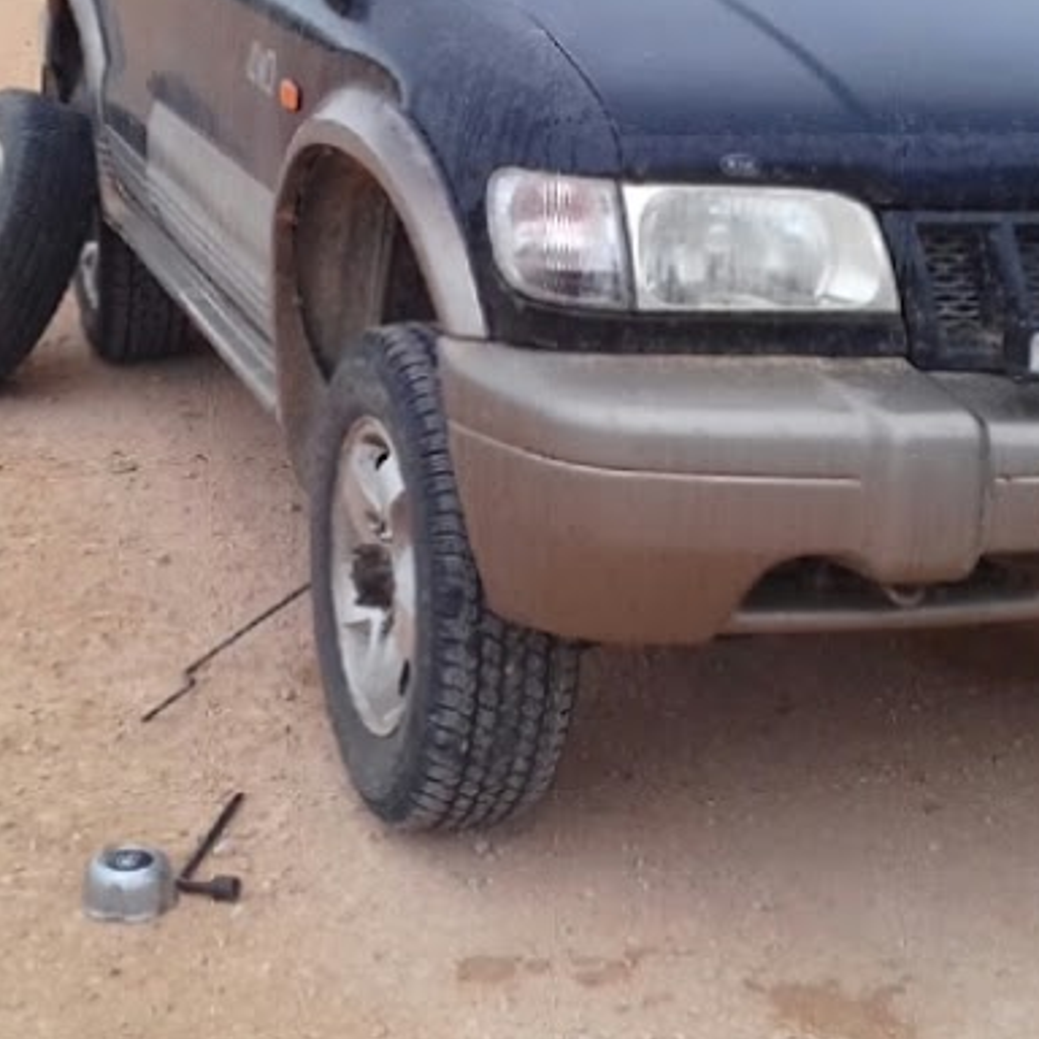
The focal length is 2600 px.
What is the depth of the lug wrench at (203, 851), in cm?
382.8
